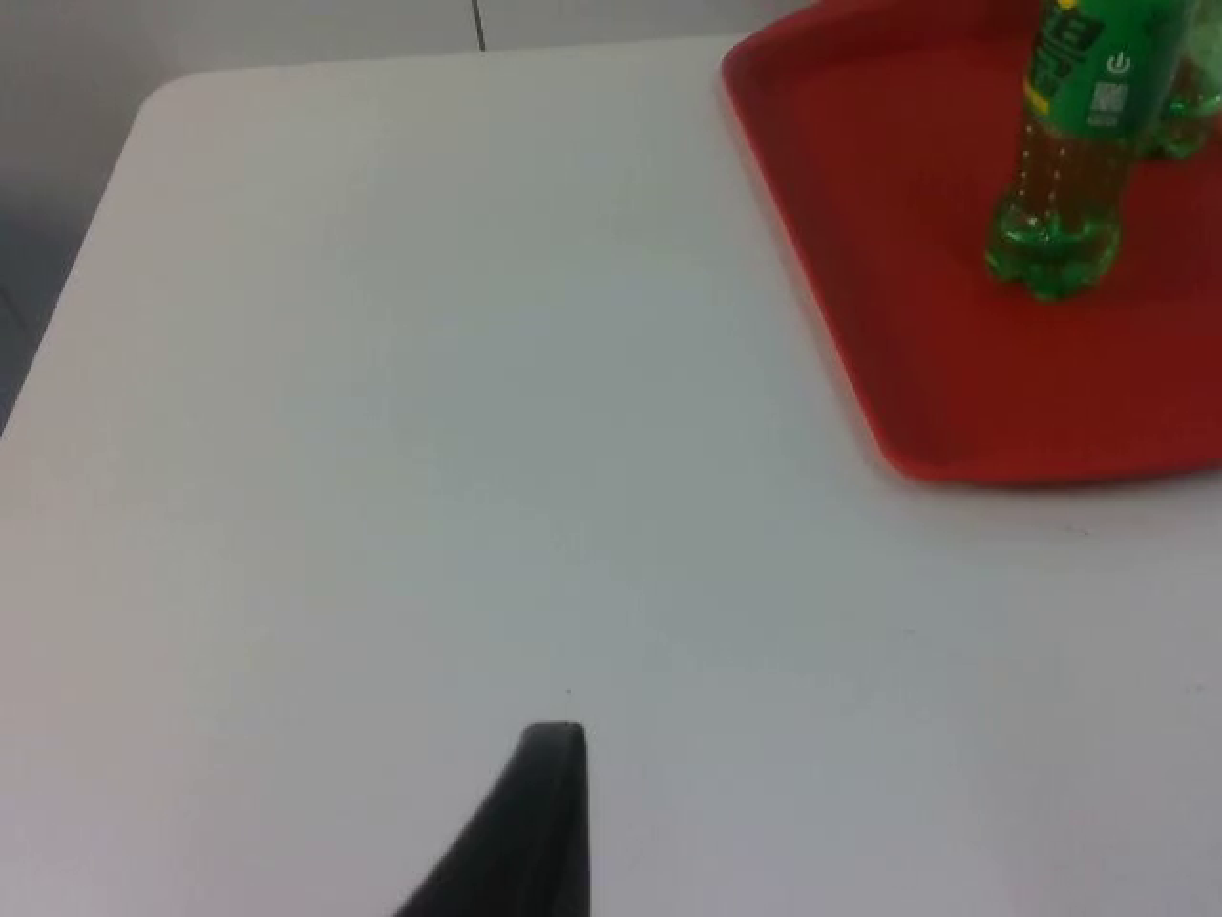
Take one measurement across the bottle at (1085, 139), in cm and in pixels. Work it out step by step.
Physical span ~ 5.0 cm
Endpoints: (1024, 121), (1139, 156)
Span in the image = sqrt((1139 - 1024)**2 + (156 - 121)**2) = 120 px
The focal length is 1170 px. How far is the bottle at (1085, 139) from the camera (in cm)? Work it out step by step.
Depth = focal length * physical span / span in the image = 1170 * 5.0 / 120 = 48.8 cm
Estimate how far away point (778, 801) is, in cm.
41.0
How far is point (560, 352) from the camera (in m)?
0.56
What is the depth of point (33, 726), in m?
0.45
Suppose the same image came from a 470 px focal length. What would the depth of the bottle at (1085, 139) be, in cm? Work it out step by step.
Depth = focal length * physical span / span in the image = 470 * 5.0 / 120 = 19.6 cm
